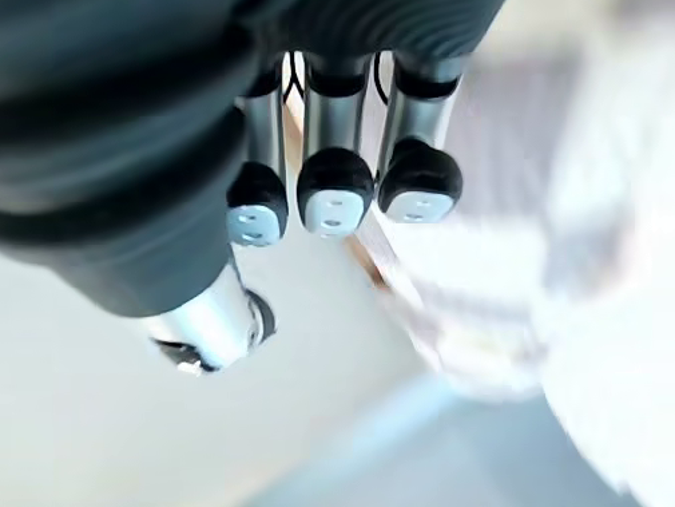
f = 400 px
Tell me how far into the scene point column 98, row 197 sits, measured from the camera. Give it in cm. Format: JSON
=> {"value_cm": 5.6}
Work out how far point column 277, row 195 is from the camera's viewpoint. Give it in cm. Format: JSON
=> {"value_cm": 12.5}
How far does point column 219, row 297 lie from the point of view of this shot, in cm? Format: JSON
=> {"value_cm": 11.7}
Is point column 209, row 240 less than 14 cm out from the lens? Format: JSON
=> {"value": true}
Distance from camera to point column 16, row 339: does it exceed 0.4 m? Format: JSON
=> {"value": true}
